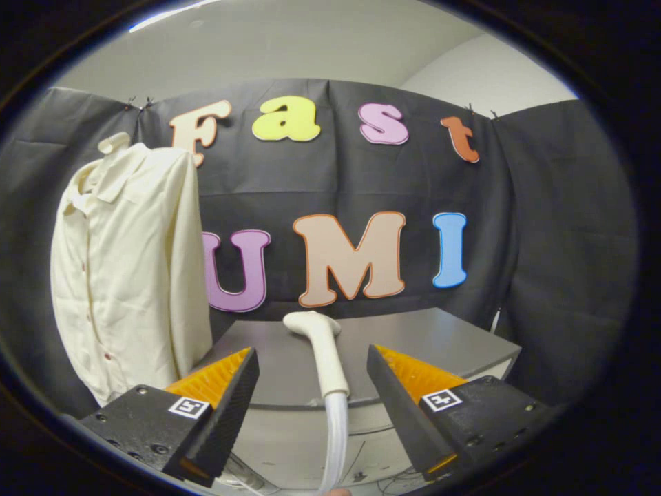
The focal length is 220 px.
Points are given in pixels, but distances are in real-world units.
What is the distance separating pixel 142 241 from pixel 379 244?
0.629 metres

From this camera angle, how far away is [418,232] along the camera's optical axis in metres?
0.708

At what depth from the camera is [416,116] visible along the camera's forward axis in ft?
2.334

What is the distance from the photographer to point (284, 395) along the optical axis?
233mm

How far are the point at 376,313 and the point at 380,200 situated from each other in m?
0.427

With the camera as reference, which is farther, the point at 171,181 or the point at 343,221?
the point at 343,221

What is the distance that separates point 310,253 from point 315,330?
1.098 ft

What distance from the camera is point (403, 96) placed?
0.708 m

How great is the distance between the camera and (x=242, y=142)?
645 millimetres

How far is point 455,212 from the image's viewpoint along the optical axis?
0.722 m

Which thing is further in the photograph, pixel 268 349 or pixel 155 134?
pixel 155 134

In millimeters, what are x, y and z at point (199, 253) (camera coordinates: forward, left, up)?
(309, 207, -8)

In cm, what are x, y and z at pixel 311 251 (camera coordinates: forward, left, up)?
(67.8, 5.8, -1.1)

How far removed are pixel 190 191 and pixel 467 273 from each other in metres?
0.884

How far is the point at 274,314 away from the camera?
67.3cm

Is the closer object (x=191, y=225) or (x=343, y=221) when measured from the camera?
(x=191, y=225)

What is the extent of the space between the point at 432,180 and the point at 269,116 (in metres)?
0.647

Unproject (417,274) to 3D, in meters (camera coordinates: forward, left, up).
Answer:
(0.711, -0.298, -0.101)

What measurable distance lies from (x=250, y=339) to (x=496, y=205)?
988mm

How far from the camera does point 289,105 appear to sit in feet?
2.161

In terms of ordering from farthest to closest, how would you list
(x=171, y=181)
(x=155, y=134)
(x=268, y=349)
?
1. (x=155, y=134)
2. (x=268, y=349)
3. (x=171, y=181)

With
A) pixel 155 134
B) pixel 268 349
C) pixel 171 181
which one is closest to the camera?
pixel 171 181

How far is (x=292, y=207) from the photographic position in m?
0.667
